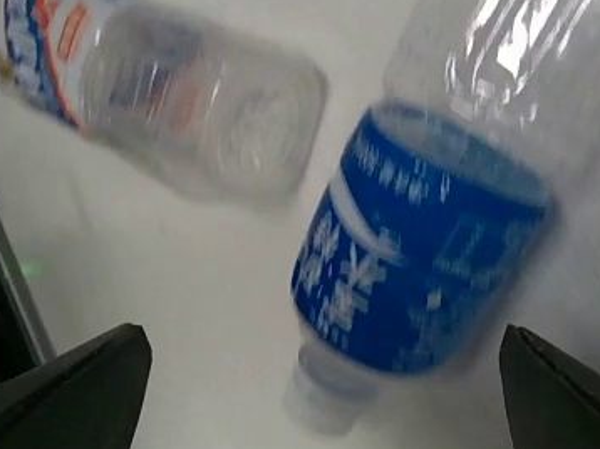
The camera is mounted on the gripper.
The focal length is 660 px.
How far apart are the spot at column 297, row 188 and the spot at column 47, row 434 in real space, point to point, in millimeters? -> Best guess: 192 millimeters.
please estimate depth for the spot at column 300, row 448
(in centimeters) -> Somewhere near 29.1 centimeters.
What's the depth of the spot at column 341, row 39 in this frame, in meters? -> Estimated at 0.266 meters.
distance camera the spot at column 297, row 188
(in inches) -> Its depth is about 11.2 inches.
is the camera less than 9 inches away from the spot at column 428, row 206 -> Yes.
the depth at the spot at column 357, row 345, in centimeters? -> Close to 20.2 centimeters.
